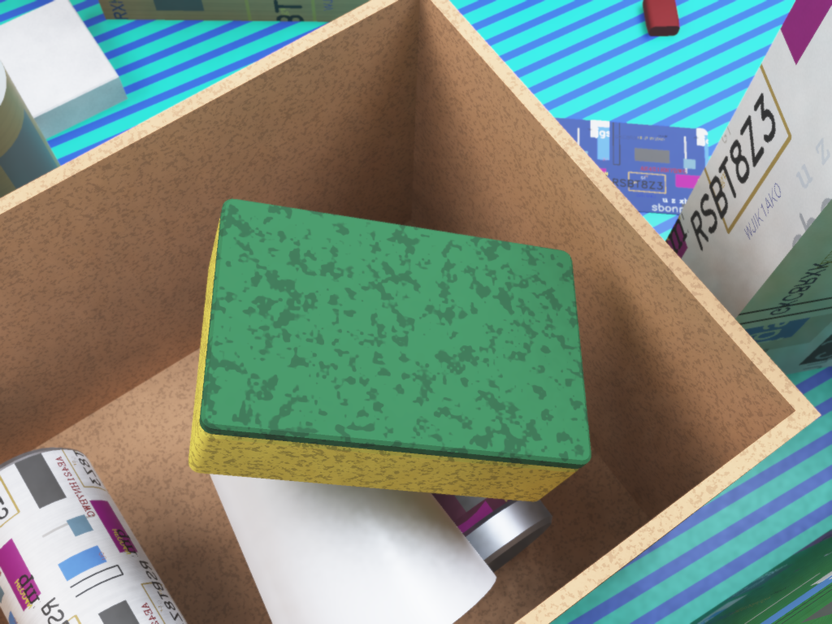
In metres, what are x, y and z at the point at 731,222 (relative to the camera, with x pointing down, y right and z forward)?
(-0.034, 0.119, 0.372)

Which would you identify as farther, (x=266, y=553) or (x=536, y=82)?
(x=536, y=82)

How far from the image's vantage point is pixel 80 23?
0.524 metres

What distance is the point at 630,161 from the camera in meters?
0.521

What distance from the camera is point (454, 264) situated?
308mm

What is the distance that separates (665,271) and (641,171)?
0.222 m

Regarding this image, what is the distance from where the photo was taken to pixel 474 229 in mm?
433

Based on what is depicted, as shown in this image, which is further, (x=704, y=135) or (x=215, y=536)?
(x=704, y=135)

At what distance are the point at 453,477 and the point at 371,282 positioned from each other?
0.064m

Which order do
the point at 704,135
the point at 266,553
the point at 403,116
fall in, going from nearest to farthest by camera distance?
1. the point at 266,553
2. the point at 403,116
3. the point at 704,135

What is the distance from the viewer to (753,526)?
1.460ft

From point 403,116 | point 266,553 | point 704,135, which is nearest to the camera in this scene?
point 266,553

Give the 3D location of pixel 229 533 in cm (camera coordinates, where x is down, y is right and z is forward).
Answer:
(9.8, -8.2, 43.6)

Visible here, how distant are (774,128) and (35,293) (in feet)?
0.859

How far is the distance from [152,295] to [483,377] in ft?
0.563

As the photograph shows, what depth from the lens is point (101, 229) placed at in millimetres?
347

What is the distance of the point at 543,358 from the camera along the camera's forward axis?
30.2 centimetres

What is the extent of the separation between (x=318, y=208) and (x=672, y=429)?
0.577 feet

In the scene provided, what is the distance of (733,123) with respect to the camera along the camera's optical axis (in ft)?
1.171

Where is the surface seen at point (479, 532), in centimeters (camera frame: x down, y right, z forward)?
(8.4, 2.4, 37.8)

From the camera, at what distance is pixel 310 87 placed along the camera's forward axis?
0.356 m

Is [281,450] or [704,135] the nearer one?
[281,450]

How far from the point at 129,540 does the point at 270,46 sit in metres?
0.291
